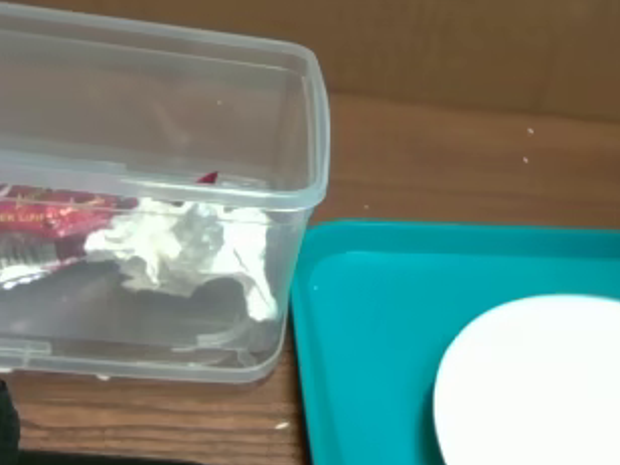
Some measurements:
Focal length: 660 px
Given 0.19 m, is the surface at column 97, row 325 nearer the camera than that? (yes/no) no
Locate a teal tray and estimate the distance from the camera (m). column 371, row 363, 0.34 m
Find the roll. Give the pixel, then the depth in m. not in the image
